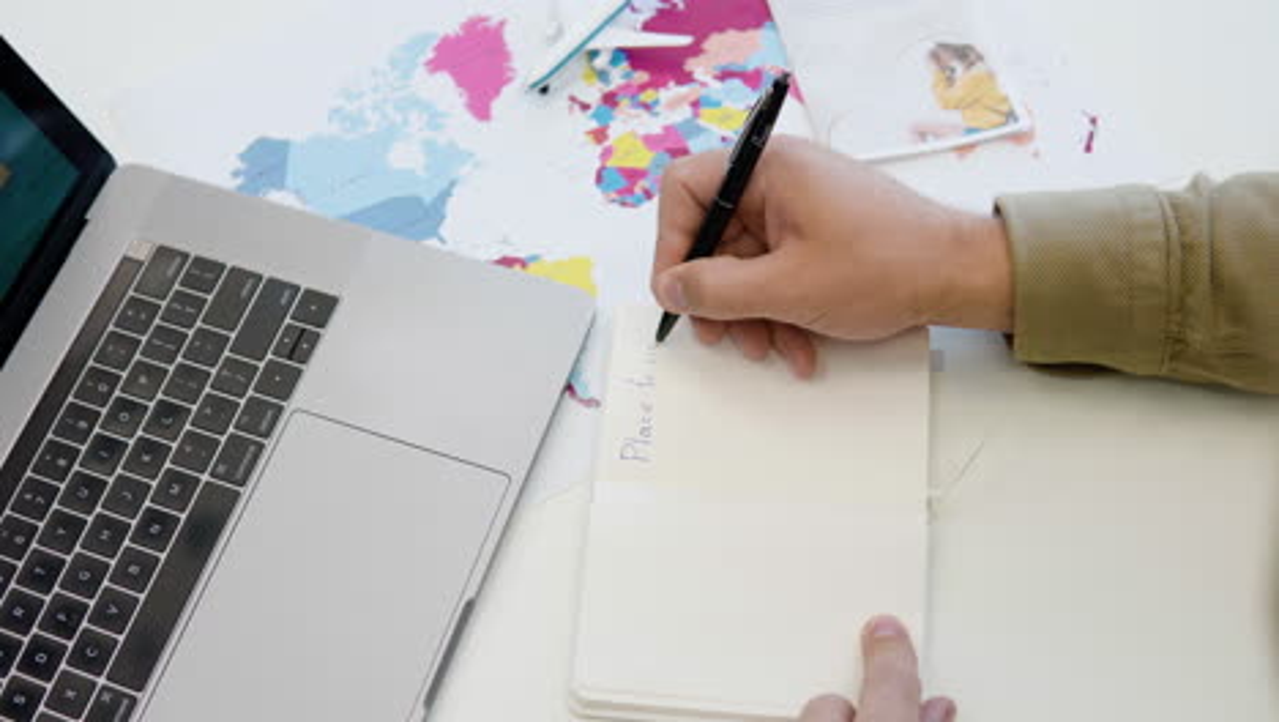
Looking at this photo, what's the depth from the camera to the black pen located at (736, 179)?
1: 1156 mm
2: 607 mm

2

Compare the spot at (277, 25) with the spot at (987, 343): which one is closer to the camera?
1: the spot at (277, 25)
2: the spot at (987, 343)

2

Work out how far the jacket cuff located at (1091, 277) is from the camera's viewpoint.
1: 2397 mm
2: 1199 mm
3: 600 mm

3

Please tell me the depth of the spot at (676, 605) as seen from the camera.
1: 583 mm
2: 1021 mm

1

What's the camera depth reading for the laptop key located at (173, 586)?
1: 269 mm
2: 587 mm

2

